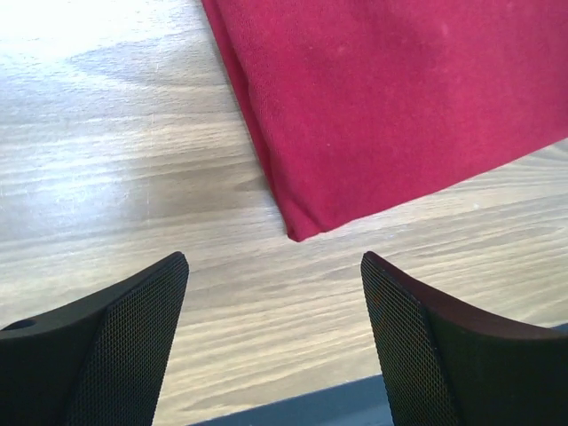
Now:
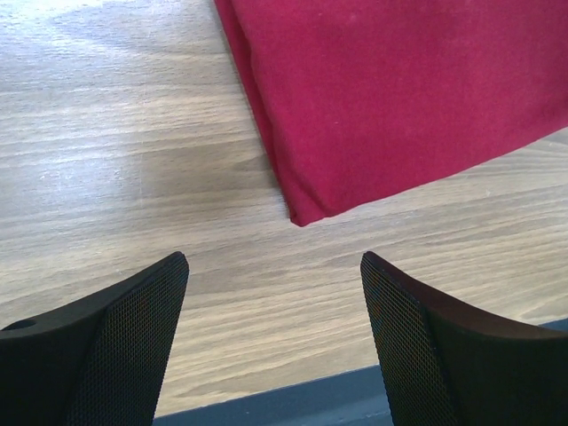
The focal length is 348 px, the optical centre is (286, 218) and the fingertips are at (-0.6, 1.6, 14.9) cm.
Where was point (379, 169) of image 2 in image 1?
[370, 187]
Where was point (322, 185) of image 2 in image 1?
[317, 202]
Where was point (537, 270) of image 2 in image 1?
[528, 278]
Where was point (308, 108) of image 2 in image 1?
[302, 132]
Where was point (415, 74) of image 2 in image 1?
[400, 100]
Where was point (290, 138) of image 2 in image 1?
[286, 160]
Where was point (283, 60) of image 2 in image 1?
[278, 90]
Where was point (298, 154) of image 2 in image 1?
[294, 175]
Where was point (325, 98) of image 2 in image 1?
[317, 122]
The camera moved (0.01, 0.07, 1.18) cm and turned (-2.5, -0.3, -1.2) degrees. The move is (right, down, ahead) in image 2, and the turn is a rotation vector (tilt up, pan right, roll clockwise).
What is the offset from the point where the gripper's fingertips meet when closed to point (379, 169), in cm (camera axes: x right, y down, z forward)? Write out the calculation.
Same point in image 1: (370, 187)
Lens distortion: small
Without the rotation = (370, 187) rotated by (2.5, 0.3, 1.2) degrees = (373, 173)
Shift in x = 373 - 379 = -6 px, too small to triangulate
Depth by eye: about 19.0 cm
Right of the camera = (x - centre x) * depth / focal length = (379 - 286) * 19.0 / 348 = 5.1 cm
Down from the camera = (y - centre y) * depth / focal length = (169 - 218) * 19.0 / 348 = -2.7 cm
From the fingertips = (right, down, depth) - fingertips = (5.1, -2.7, 19.0) - (-0.6, 1.6, 14.9) = (5.7, -4.3, 4.1) cm
Between the fingers? no
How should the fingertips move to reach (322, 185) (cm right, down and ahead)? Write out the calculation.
Same point in image 1: (317, 202)
Lens distortion: small
Without the rotation = (317, 202) rotated by (2.5, 0.3, 1.2) degrees = (319, 187)
Shift in x = 319 - 322 = -3 px, too small to triangulate
Depth by eye: about 18.5 cm
Right of the camera = (x - centre x) * depth / focal length = (322 - 286) * 18.5 / 348 = 1.9 cm
Down from the camera = (y - centre y) * depth / focal length = (185 - 218) * 18.5 / 348 = -1.8 cm
From the fingertips = (right, down, depth) - fingertips = (1.9, -1.8, 18.5) - (-0.6, 1.6, 14.9) = (2.5, -3.4, 3.6) cm
Between the fingers? no
